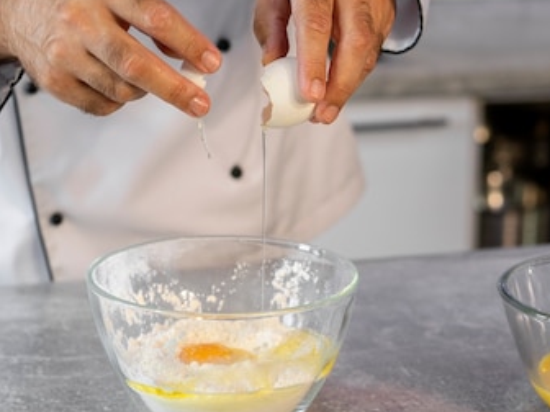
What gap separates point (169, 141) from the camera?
159 centimetres

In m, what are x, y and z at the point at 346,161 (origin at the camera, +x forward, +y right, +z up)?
(1.83, 0.10, 0.06)

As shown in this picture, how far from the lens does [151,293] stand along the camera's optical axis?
1.17 m

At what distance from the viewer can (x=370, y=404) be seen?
43.4 inches

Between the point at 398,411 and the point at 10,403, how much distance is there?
32 cm

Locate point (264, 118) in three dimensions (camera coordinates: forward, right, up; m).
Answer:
(1.12, -0.01, 0.07)

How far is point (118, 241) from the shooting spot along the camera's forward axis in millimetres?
1614

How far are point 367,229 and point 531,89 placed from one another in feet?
1.33

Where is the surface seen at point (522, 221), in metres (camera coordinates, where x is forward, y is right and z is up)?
(2.62, 0.49, -0.03)

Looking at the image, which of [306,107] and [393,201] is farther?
[393,201]

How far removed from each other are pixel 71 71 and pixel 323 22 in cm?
22

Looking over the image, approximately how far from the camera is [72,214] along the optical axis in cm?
158

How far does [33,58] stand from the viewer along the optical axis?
1.11 meters

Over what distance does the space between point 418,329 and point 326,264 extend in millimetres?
160

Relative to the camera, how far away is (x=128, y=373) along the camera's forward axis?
1.03 m

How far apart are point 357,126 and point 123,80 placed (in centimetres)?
135

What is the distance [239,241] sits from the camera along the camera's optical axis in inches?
47.0

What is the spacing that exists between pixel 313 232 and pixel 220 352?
0.79 metres

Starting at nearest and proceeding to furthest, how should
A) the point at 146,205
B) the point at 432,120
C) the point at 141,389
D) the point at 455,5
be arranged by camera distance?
the point at 141,389 → the point at 146,205 → the point at 432,120 → the point at 455,5

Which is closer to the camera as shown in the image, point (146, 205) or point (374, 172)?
point (146, 205)

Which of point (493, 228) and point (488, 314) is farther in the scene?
point (493, 228)

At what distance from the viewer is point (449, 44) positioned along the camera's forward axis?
2.62m

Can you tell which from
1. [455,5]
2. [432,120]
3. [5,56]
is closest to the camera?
[5,56]
